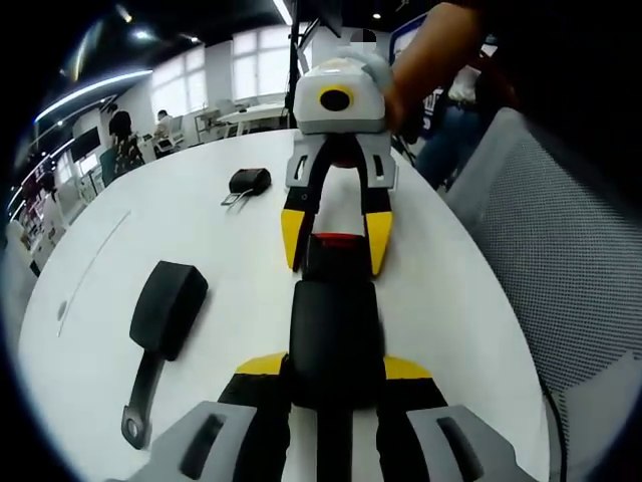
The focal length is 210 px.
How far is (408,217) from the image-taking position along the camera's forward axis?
23.2 cm

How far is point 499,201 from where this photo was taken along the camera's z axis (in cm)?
19.4

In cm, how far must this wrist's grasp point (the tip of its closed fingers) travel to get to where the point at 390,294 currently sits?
6.7

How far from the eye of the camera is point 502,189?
186 millimetres

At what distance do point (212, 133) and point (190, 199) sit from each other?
4067mm

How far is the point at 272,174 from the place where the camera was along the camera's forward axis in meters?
0.32

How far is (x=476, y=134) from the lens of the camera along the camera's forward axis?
54.9 centimetres

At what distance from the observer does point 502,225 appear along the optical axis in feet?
0.62

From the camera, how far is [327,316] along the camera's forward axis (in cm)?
11.0

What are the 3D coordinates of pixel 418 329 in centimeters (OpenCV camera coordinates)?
(6.1, 5.0, 13.6)

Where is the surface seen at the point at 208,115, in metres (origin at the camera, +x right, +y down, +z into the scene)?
(-2.254, -2.584, 2.730)

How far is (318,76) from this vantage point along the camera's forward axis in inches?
4.71

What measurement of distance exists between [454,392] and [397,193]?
0.807 ft

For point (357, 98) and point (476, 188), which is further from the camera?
point (476, 188)

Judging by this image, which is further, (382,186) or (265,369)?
(382,186)

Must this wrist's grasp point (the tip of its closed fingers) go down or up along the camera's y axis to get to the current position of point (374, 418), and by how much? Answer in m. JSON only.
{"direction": "down", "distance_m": 0.033}

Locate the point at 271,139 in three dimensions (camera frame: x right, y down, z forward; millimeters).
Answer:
(-169, -331, 507)

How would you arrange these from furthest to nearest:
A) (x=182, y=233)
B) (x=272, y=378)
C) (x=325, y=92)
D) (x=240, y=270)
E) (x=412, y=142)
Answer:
(x=412, y=142) → (x=182, y=233) → (x=240, y=270) → (x=325, y=92) → (x=272, y=378)

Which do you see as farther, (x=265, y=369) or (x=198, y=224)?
(x=198, y=224)

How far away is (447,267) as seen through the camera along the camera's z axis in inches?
6.99

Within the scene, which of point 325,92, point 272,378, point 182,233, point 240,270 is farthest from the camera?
point 182,233

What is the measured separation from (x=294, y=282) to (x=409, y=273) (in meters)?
0.10

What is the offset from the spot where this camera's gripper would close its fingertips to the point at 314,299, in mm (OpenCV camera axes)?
(-13, -36, 0)

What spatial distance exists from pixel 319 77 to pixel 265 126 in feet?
8.69

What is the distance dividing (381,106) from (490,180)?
176 millimetres

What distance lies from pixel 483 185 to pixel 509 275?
0.405 feet

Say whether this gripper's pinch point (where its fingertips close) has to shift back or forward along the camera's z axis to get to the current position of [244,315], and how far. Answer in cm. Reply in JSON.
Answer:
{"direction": "forward", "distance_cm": 2.7}
